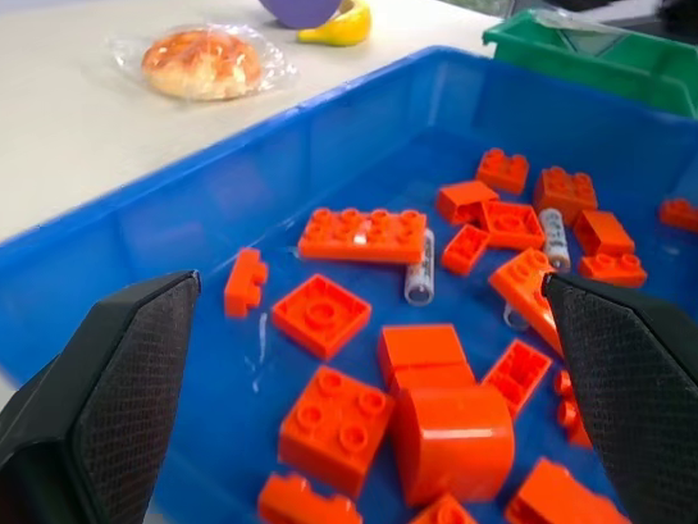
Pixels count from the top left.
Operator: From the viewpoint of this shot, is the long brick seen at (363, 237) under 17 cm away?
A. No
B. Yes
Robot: A. No
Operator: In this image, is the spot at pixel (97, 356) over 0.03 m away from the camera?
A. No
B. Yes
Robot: B. Yes
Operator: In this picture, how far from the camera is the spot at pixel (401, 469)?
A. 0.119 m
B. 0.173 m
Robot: B. 0.173 m
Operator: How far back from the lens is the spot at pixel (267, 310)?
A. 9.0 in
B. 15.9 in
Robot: A. 9.0 in
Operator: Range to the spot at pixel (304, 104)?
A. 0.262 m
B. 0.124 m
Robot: A. 0.262 m
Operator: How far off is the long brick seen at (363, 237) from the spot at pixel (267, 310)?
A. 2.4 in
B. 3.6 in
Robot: A. 2.4 in
